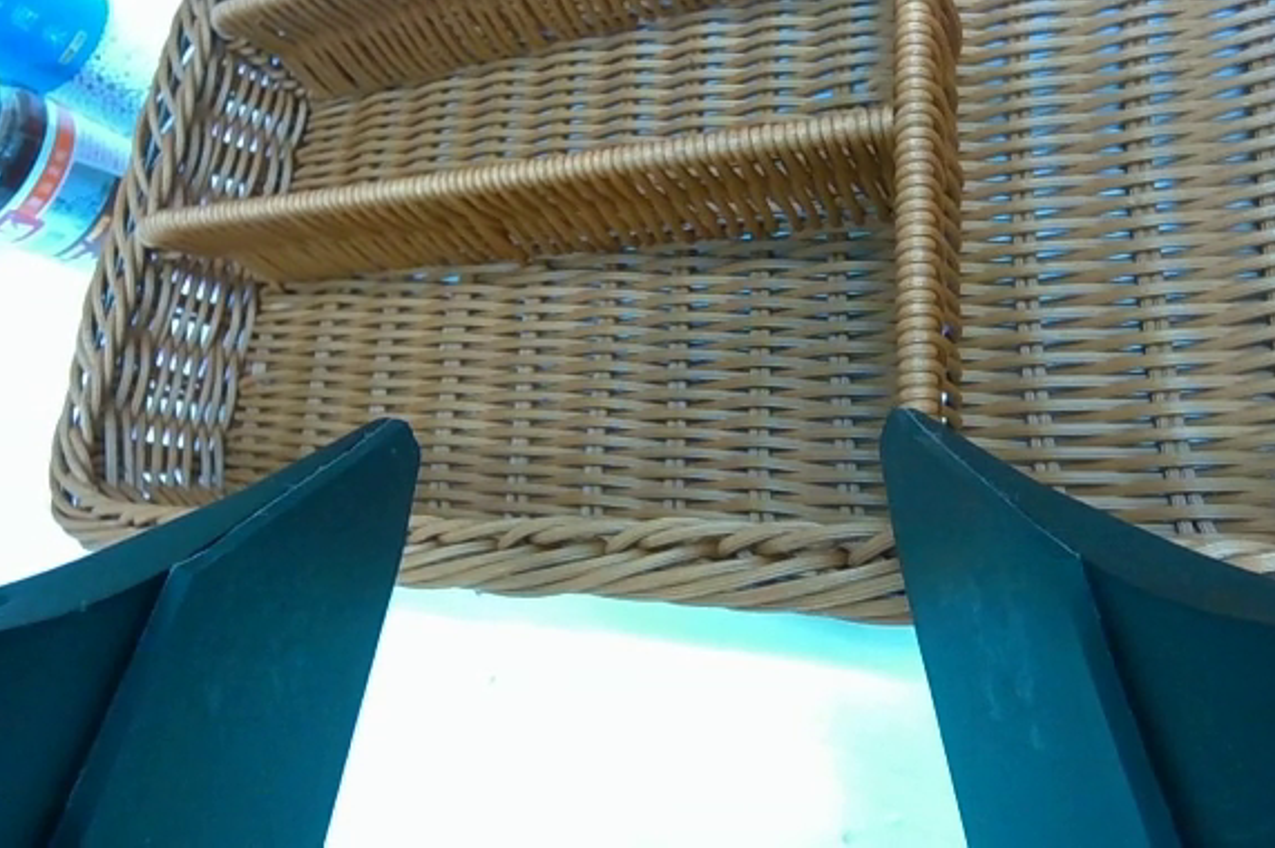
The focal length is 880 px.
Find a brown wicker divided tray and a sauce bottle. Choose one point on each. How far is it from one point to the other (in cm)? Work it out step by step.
Brown wicker divided tray: at (574, 184), depth ≈ 22.9 cm
Sauce bottle: at (39, 168), depth ≈ 33.4 cm
Difference in the image plane ≈ 22.0 cm
Depth difference = 33.4 - 22.9 = 10.5 cm
Straight-line distance = √(difference in the image plane² + depth difference²) = √(22.0² + 10.5²) = 24.4 cm
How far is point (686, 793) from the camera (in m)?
0.223
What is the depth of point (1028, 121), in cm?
23.1
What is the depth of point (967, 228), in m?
0.229
